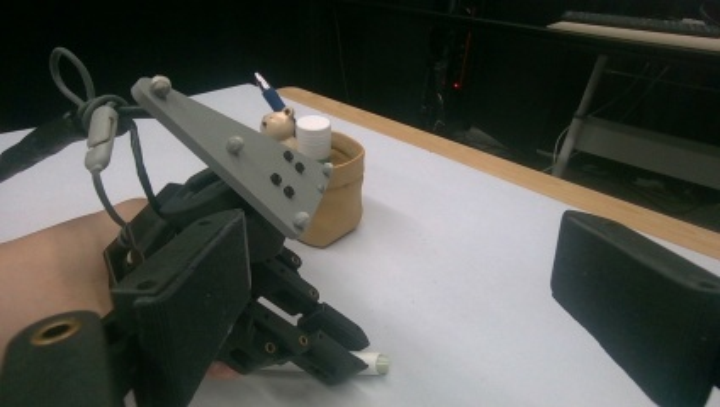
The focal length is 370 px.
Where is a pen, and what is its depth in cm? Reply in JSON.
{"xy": [270, 95], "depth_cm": 30.2}
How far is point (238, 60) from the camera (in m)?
1.282
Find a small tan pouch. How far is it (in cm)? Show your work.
Location: (338, 214)
Endpoints: (324, 246), (356, 142)
Size in the image = √((356 - 324)² + (246 - 142)²) = 109 px
Real size ≈ 9.1 cm
Distance from the camera = focal length · real size / size in the image = 370 · 9.1 / 109 = 30.9 cm
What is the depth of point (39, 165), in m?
0.401
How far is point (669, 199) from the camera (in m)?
1.689
